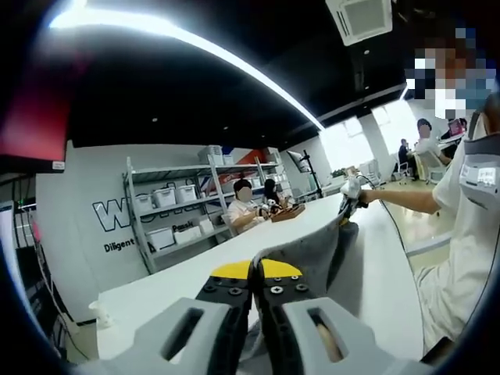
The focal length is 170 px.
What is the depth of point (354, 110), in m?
4.89
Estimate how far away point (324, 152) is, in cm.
579.4
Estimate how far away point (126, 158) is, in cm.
223.6
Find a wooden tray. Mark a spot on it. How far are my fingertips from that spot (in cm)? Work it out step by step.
Where the fingertips would meet: pixel (249, 250), depth ≈ 12.4 cm
Wooden tray: pixel (287, 214), depth ≈ 150.9 cm
Forward = object depth − fingertip depth = 150.9 − 12.4 = 138.5 cm
Right of the fingertips ≈ 32.5 cm
Down from the fingertips ≈ 20.4 cm
Straight-line distance = √(forward² + right² + down²) = √(138.5² + 32.5² + 20.4²) = 143.7 cm
